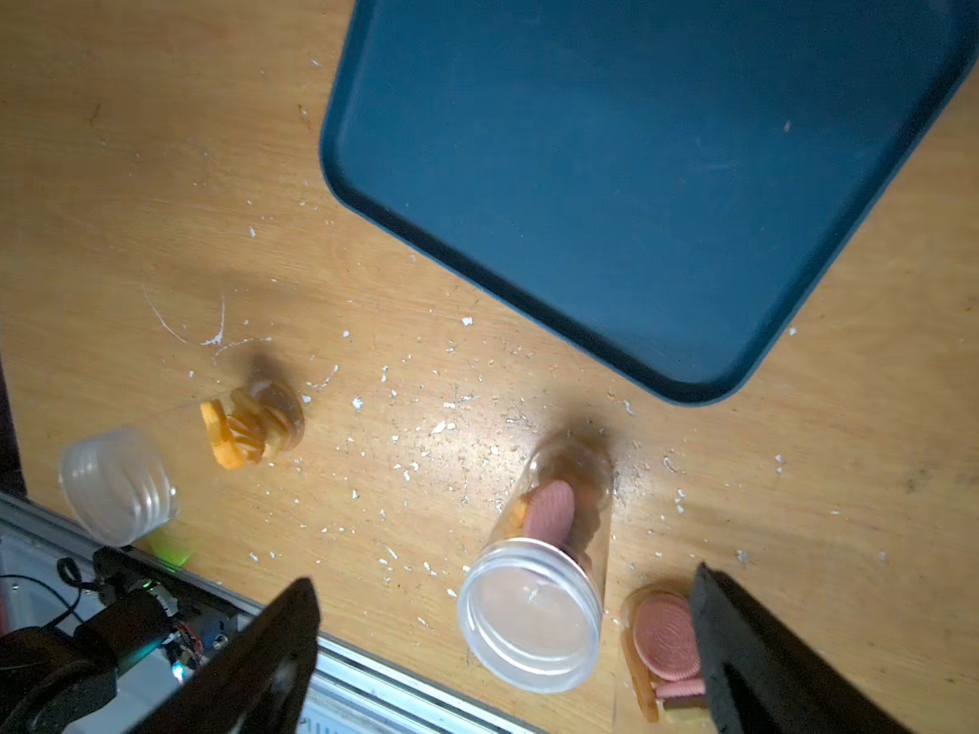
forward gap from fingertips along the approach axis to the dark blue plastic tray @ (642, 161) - 0.196 m.
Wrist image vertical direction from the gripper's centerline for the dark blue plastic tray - Up.
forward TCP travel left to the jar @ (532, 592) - 0.057 m.
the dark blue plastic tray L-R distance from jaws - 0.078 m right.
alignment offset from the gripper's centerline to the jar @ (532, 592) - 0.013 m right; 0.077 m down.
